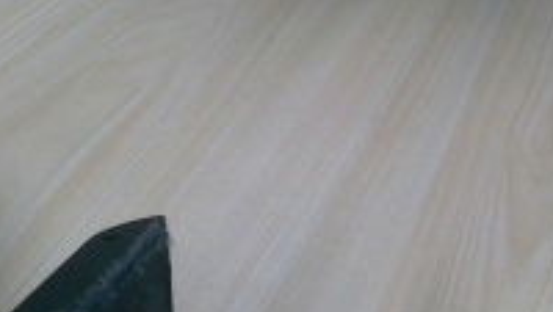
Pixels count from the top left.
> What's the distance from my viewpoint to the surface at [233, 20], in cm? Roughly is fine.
around 29 centimetres
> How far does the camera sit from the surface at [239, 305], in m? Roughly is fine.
around 0.18 metres
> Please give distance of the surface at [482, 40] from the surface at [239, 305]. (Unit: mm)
around 177 millimetres
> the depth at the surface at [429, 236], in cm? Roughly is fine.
around 20 centimetres
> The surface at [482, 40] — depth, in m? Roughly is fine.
around 0.28 metres
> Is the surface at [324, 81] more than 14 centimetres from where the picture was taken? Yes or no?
yes
